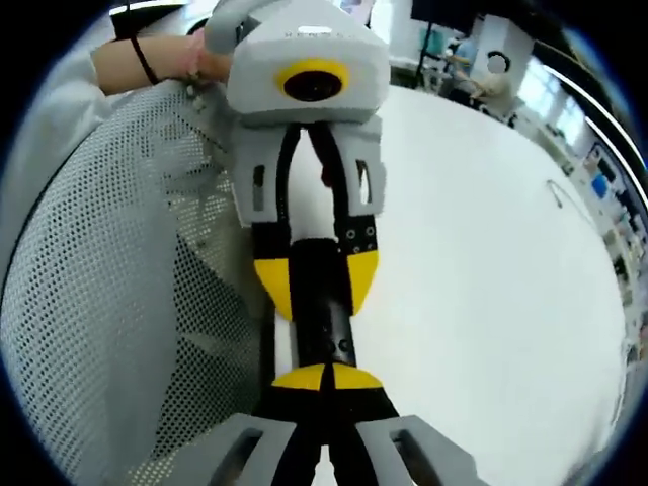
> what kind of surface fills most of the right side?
a plain white tabletop
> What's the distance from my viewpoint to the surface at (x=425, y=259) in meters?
0.178 m
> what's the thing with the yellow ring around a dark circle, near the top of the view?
another gripper device
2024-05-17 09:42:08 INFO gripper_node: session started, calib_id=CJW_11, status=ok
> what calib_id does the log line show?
CJW_11
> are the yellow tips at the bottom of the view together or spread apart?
together
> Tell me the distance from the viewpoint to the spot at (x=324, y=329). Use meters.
0.132 m
